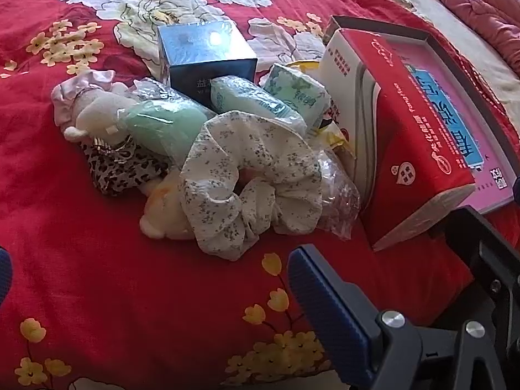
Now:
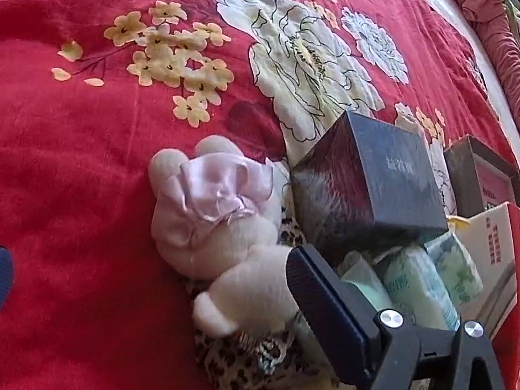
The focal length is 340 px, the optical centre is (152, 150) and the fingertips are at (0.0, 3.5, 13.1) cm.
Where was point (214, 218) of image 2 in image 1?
[74, 96]
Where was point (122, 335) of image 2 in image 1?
[50, 182]
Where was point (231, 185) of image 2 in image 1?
[86, 81]
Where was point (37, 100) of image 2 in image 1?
out of view
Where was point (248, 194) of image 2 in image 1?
[95, 83]
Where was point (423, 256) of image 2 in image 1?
[233, 77]
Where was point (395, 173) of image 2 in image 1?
[195, 42]
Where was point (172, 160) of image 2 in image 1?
[59, 86]
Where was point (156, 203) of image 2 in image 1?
[54, 107]
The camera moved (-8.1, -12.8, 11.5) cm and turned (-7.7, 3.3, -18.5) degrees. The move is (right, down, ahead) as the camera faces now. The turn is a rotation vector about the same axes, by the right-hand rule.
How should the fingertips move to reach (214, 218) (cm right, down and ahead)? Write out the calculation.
In image 1: (74, 96)
Lens distortion: small
Without the rotation = (74, 96) rotated by (7.7, -3.3, 18.5) degrees = (80, 21)
Disparity in y = 21 - 218 = -197 px
Pixels from centre = 21 - 150 = -129 px
Depth = (focal length · move down - pixels from centre · move ahead) / disparity = (340 · (-12.8) - (-129) · 11.5) / (-197) = (-4352 - (-1483.5)) / (-197) = -2868.5 / (-197) = 14.6 cm
Right of the camera = (x - centre x) · depth / focal length = (214 - 152) · 14.6 / 340 = 2.7 cm
Down from the camera = (y - centre y) · depth / focal length = (218 - 150) · 14.6 / 340 = 2.9 cm
From the fingertips = (right, down, depth) - fingertips = (2.7, 2.9, 14.6) - (0.0, 3.5, 13.1) = (2.7, -0.6, 1.5) cm
Would the fingertips close on that exact spot? no
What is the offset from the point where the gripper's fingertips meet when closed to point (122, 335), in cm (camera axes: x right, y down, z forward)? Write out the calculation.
In image 1: (50, 182)
Lens distortion: too large to triangulate
Estimated depth ≈ 14.5 cm
Right of the camera ≈ -1.4 cm
Down from the camera ≈ 8.8 cm
From the fingertips = (right, down, depth) - fingertips = (-1.4, 8.8, 14.5) - (0.0, 3.5, 13.1) = (-1.4, 5.3, 1.4) cm
Would the fingertips close on that exact spot? no
